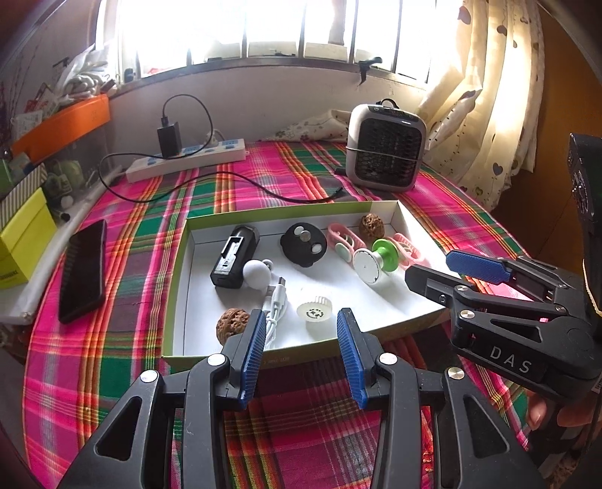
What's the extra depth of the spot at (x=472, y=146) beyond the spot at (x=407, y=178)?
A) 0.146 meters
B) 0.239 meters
B
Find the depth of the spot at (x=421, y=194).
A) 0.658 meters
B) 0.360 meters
B
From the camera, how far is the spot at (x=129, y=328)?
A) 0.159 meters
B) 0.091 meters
A
